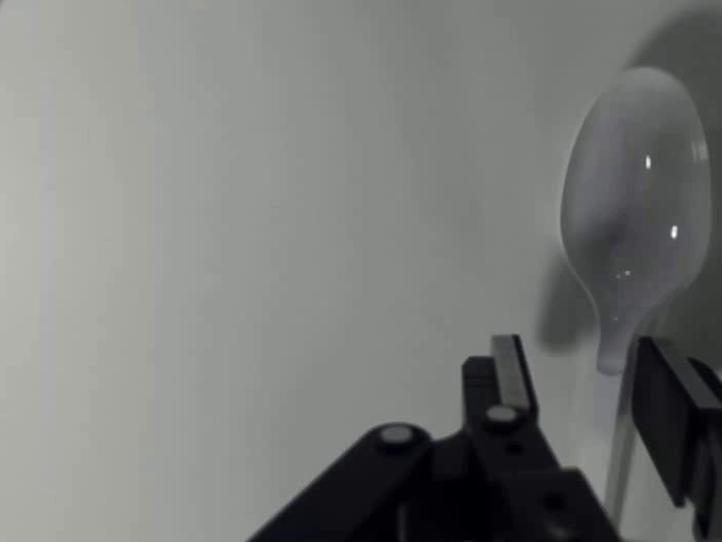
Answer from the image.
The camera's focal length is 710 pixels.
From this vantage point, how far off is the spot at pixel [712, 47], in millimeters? Looks like 163 mm.
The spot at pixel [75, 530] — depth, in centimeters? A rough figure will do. I'd estimate 23 cm.
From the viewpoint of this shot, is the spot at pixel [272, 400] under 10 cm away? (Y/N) N.
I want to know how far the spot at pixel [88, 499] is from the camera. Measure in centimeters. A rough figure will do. Depth: 23 cm.
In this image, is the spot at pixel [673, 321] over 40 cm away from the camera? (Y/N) N.
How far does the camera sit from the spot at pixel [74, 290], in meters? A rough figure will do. 0.24 m, roughly.
